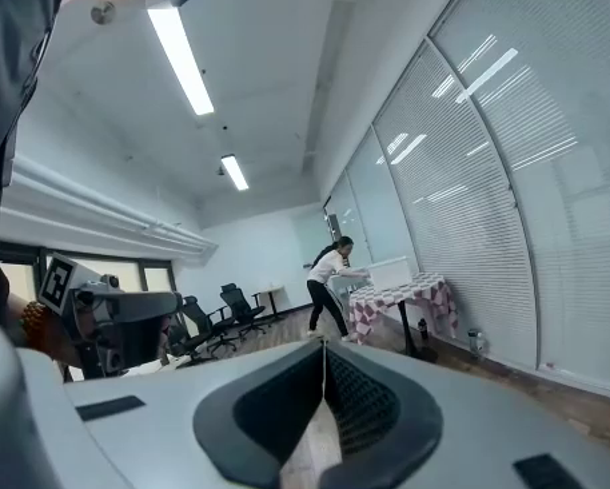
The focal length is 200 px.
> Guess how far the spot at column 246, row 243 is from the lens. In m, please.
about 4.82 m
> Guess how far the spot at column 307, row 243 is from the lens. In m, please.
about 4.95 m
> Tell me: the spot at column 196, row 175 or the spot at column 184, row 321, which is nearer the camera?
the spot at column 184, row 321
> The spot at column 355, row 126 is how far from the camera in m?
about 2.33 m
